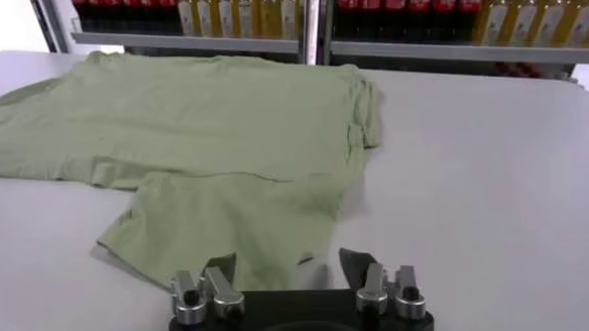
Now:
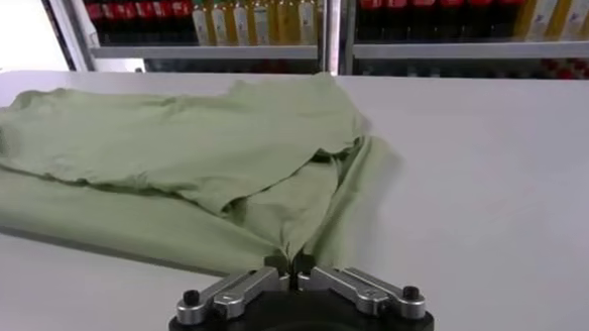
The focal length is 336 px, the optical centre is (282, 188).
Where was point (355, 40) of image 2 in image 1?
[332, 37]
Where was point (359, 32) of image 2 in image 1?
[336, 30]
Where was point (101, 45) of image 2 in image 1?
[83, 31]
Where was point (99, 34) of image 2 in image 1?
[81, 20]
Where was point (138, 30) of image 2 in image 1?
[123, 18]
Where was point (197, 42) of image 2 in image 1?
[181, 32]
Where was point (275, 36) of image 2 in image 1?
[258, 30]
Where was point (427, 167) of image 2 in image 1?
[394, 139]
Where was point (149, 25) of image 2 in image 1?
[135, 13]
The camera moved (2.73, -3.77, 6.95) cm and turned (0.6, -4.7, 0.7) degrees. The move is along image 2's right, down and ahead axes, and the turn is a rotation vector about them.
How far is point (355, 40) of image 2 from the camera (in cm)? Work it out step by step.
In image 1: (332, 37)
Lens distortion: small
Corrected for the turn = (332, 37) rotated by (-0.6, 4.7, -0.7) degrees = (358, 38)
Parallax in x = 358 - 355 = 3 px, too small to triangulate
Estimated depth ≈ 99.3 cm
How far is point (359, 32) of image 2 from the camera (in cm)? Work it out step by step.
In image 1: (336, 30)
Lens distortion: small
Corrected for the turn = (336, 30) rotated by (-0.6, 4.7, -0.7) degrees = (362, 31)
Parallax in x = 362 - 359 = 3 px, too small to triangulate
Estimated depth ≈ 100.0 cm
